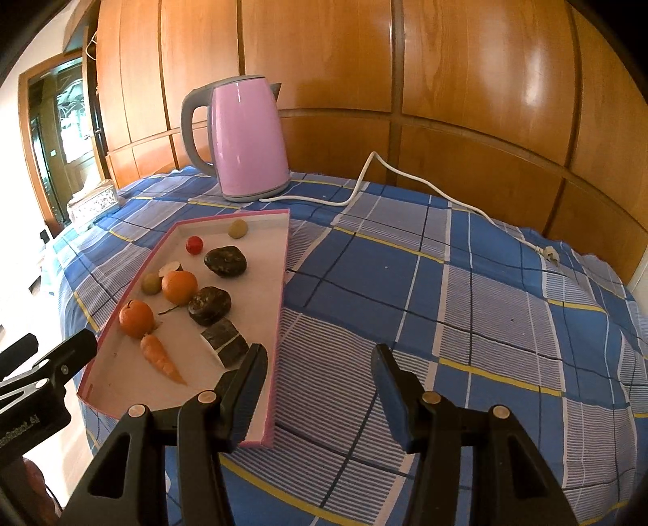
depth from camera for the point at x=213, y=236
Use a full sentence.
The distance between the lens and the point at x=213, y=236 is 13.8 inches.

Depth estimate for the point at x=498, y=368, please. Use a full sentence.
The distance between the lens and the point at x=498, y=368 is 7.4 inches.

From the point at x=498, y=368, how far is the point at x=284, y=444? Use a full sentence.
Measured point to point, the point at x=498, y=368 and the point at x=284, y=444 are 8.2 inches apart.

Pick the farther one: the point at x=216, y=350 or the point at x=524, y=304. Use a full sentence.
Of the point at x=216, y=350 and the point at x=524, y=304, the more distant from the viewpoint is the point at x=524, y=304.

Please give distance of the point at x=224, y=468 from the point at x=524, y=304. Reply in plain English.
Straight-line distance, the point at x=224, y=468 to the point at x=524, y=304: 14.8 inches.

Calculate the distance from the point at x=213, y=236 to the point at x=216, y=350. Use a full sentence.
The point at x=216, y=350 lies at a distance from the point at x=213, y=236 of about 9.1 inches.

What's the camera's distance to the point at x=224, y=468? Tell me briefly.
The point at x=224, y=468 sits 5.2 inches from the camera.

